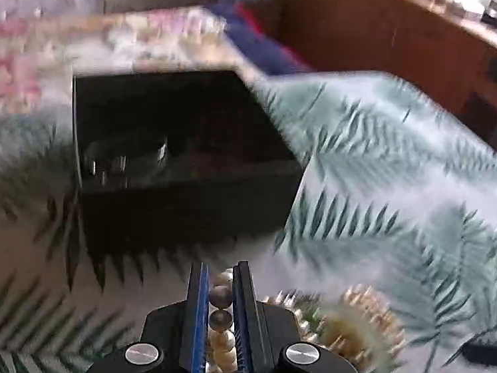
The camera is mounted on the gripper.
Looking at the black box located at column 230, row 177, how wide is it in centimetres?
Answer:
Approximately 13.4 centimetres.
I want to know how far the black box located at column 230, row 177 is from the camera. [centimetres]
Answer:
The black box located at column 230, row 177 sits about 21.7 centimetres away.
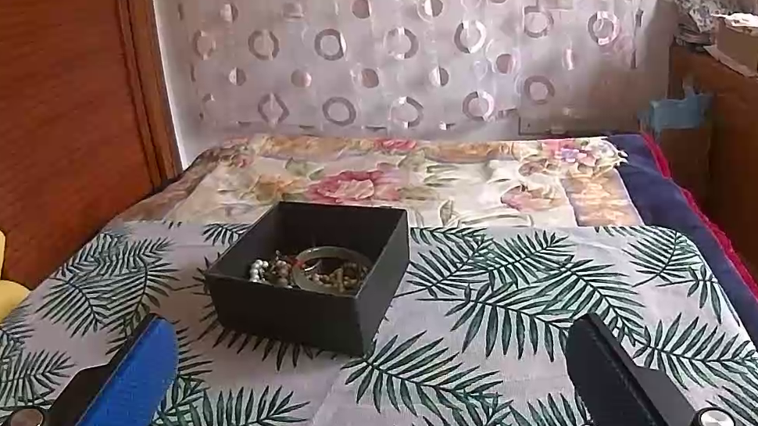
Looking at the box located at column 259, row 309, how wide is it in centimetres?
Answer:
Approximately 14.2 centimetres.
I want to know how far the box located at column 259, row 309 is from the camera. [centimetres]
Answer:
The box located at column 259, row 309 sits about 34.1 centimetres away.
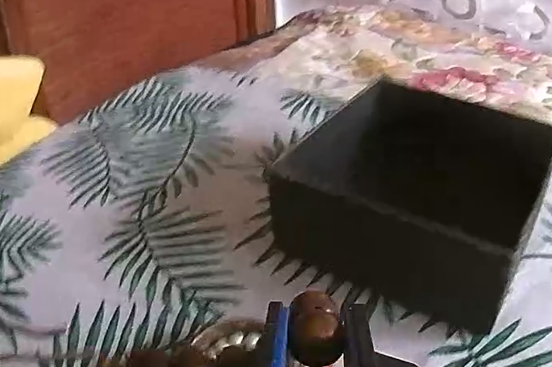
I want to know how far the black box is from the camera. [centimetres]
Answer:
The black box sits about 30.5 centimetres away.
